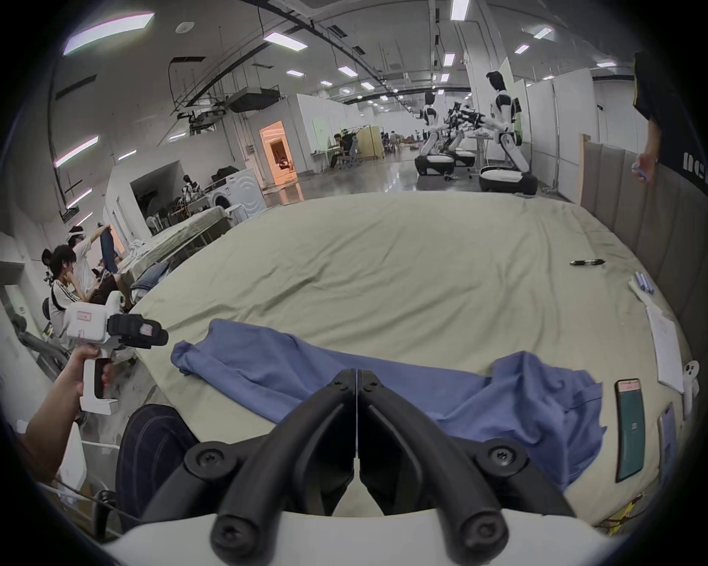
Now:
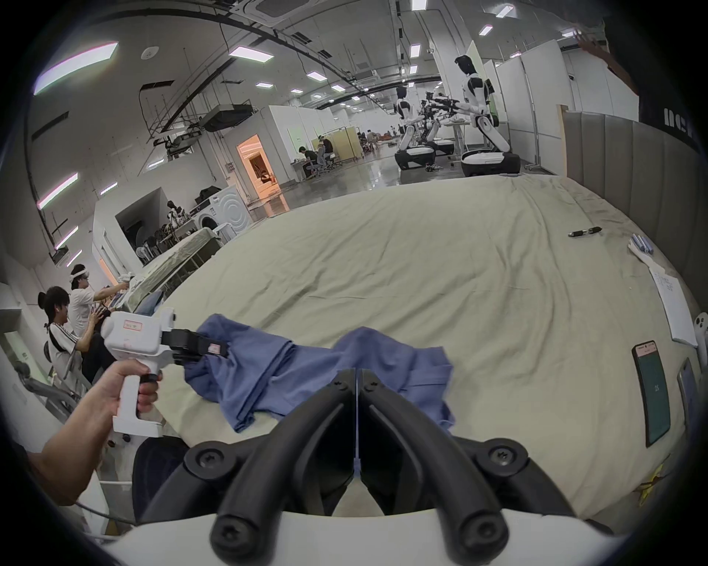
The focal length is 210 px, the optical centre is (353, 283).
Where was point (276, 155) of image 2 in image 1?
[297, 144]
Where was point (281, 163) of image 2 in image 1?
[301, 152]
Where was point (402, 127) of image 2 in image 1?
[425, 133]
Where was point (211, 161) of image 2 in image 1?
[232, 142]
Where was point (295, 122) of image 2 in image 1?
[321, 114]
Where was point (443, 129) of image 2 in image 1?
[466, 141]
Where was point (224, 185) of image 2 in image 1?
[242, 166]
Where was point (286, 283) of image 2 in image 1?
[290, 271]
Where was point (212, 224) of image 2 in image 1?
[226, 204]
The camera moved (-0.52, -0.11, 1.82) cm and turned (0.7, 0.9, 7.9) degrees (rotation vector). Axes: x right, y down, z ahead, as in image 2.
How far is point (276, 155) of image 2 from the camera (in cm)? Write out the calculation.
In image 1: (297, 144)
Lens distortion: too large to triangulate
Estimated depth ≈ 619.0 cm
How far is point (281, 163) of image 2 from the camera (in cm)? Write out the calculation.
In image 1: (301, 152)
Lens distortion: too large to triangulate
Estimated depth ≈ 637.8 cm
